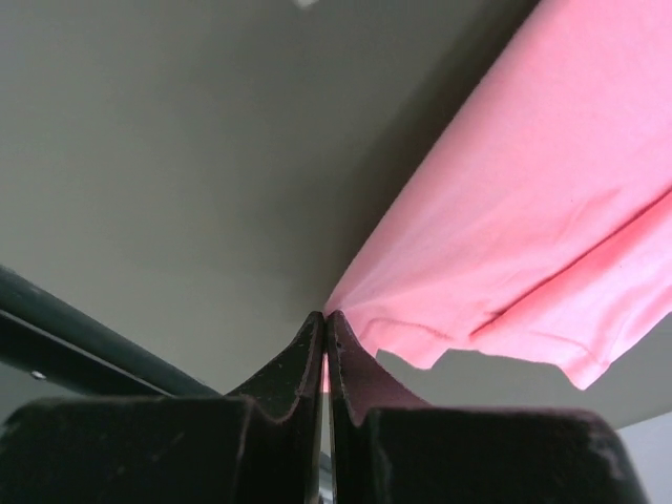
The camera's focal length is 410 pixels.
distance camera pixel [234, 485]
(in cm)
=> Approximately 2.9 cm.
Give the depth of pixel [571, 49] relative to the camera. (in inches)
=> Around 4.3 in.
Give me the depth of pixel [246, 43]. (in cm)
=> Estimated at 9.8 cm.
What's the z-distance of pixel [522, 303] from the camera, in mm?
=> 178 mm from the camera.
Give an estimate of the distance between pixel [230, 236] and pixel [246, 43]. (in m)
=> Estimated: 0.065 m.
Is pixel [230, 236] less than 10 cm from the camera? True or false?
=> False
